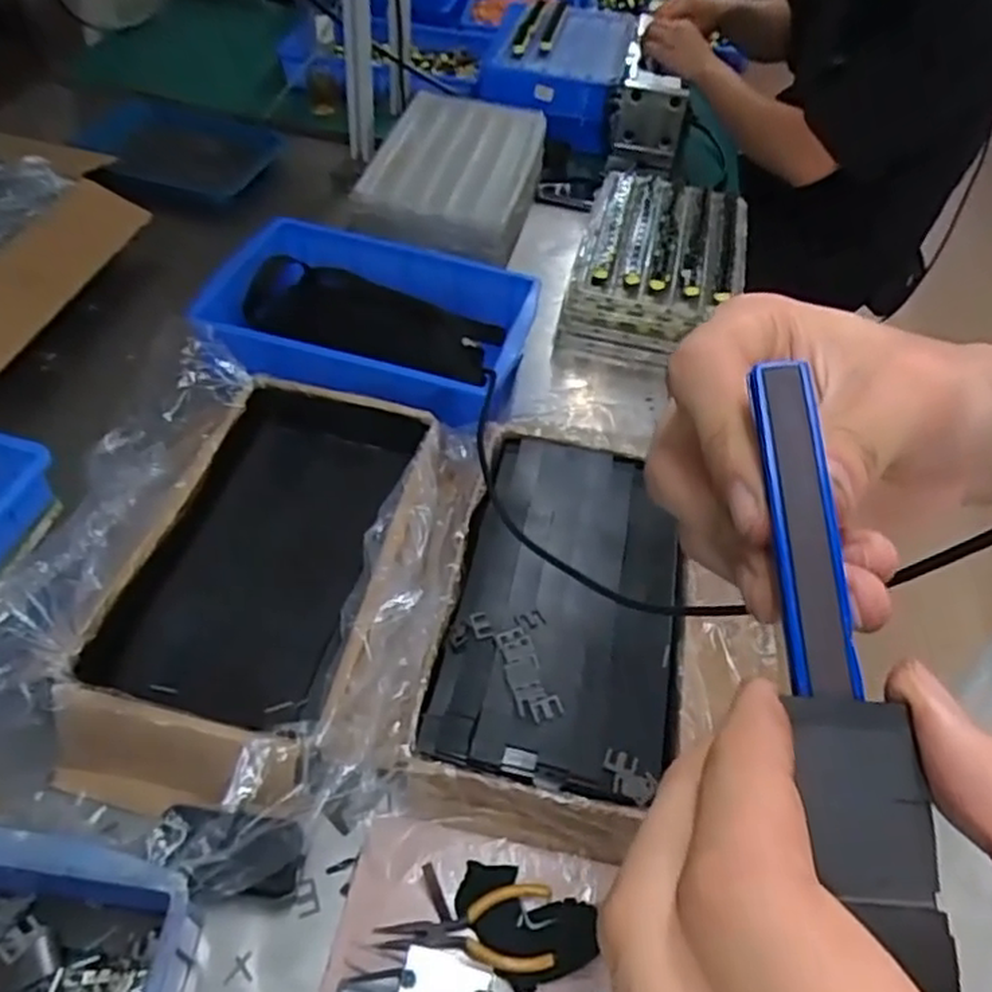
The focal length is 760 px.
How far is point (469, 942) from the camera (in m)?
0.531
